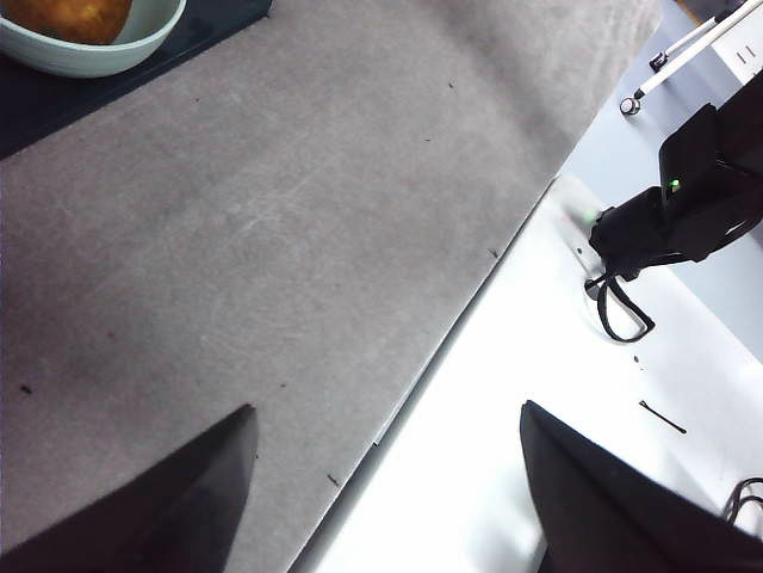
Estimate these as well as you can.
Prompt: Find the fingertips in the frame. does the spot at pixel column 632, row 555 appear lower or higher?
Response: lower

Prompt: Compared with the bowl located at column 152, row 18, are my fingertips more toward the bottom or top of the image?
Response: bottom

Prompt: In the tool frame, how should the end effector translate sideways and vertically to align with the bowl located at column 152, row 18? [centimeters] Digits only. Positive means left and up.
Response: (13.8, 10.6)

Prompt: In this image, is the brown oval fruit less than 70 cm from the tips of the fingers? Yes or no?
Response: yes

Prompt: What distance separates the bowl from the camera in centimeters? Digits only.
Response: 31.3

